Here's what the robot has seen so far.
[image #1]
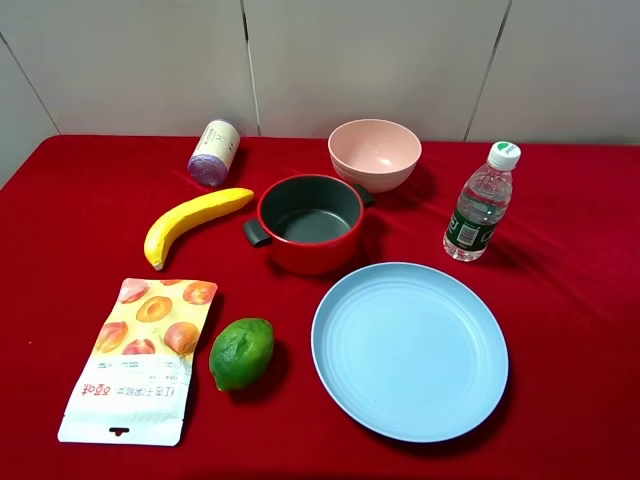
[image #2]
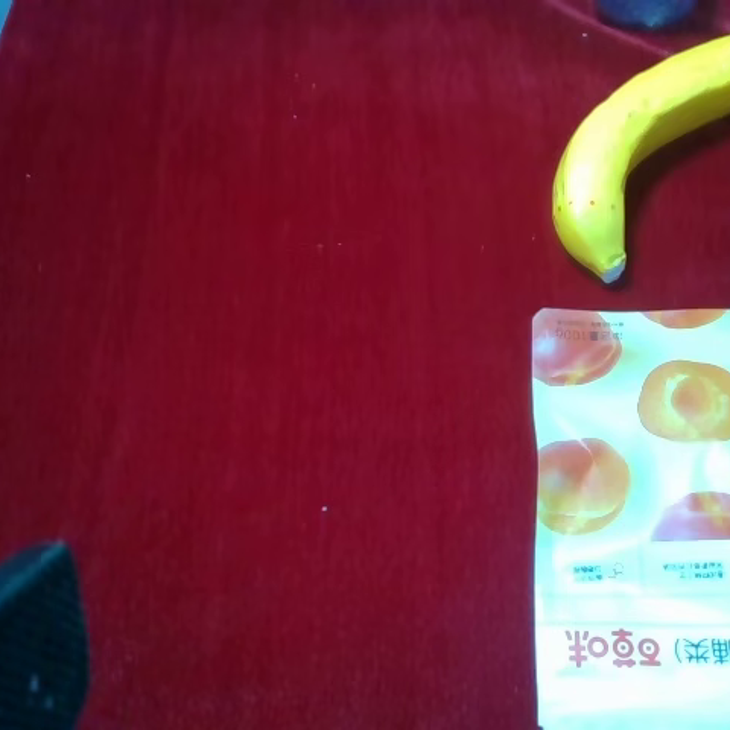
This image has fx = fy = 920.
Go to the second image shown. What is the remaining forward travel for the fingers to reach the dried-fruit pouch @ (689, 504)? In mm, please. Depth-wise, along the approach, the dried-fruit pouch @ (689, 504) lies in front of the fingers by 210 millimetres.
